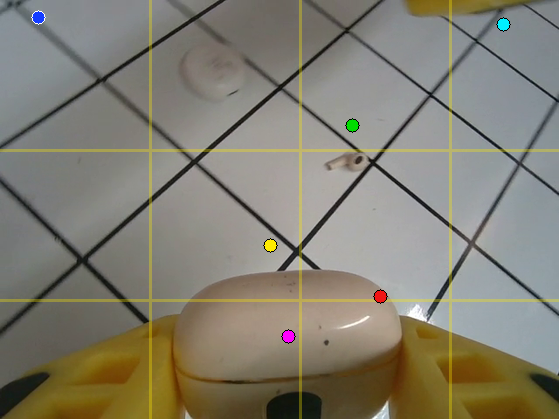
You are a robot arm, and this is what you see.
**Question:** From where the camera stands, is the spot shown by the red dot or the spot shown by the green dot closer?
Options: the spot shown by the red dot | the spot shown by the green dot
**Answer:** the spot shown by the red dot

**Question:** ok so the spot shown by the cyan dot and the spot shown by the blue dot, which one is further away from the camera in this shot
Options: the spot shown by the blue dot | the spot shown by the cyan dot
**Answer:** the spot shown by the cyan dot

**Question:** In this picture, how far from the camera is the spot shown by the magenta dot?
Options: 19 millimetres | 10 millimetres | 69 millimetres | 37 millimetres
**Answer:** 69 millimetres

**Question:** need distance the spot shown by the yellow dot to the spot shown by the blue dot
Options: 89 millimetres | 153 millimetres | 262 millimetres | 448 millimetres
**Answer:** 262 millimetres

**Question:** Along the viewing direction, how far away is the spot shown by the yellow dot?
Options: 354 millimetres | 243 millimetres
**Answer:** 243 millimetres

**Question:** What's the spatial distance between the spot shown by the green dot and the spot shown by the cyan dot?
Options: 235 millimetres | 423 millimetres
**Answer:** 235 millimetres

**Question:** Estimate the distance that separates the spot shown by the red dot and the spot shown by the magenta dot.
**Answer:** 23 millimetres

